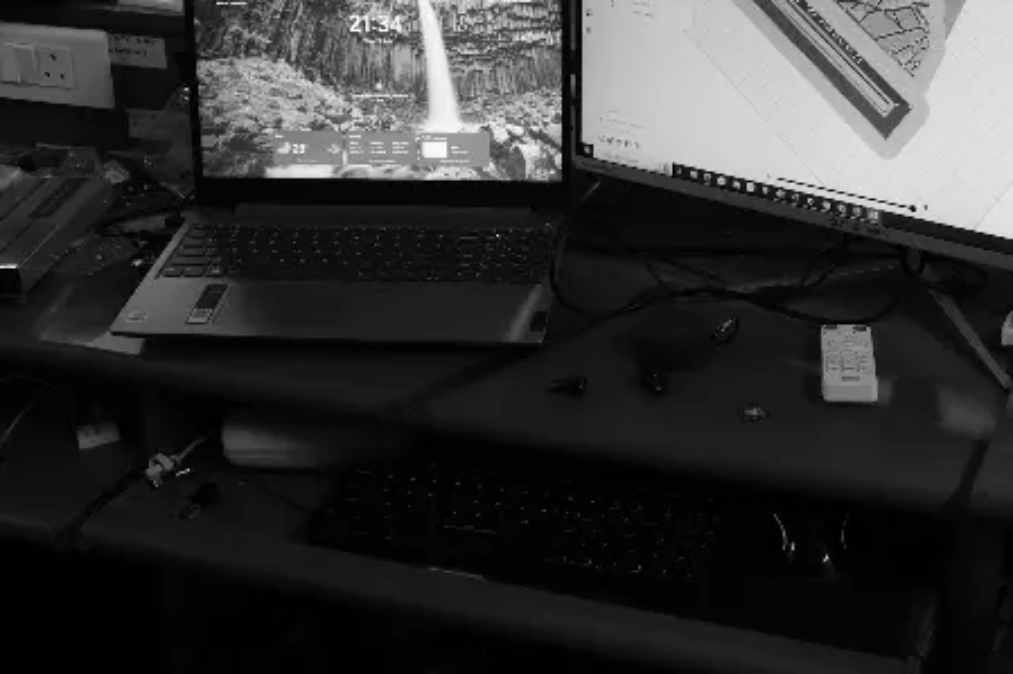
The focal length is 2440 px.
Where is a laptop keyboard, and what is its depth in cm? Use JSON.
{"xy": [364, 255], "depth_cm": 227.2}
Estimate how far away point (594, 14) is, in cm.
227.1
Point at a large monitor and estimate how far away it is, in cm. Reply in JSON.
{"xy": [932, 21], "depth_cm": 211.7}
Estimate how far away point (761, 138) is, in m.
2.225
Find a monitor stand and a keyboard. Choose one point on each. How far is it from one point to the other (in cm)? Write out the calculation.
Monitor stand: at (844, 273), depth ~ 233.1 cm
Keyboard: at (531, 528), depth ~ 209.5 cm
Difference in the image plane ~ 35.5 cm
Depth difference = 233.1 - 209.5 = 23.6 cm
Total distance = sqrt(difference in the image plane**2 + depth difference**2) = sqrt(35.5**2 + 23.6**2) = 42.6 cm
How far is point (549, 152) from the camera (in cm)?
233.9
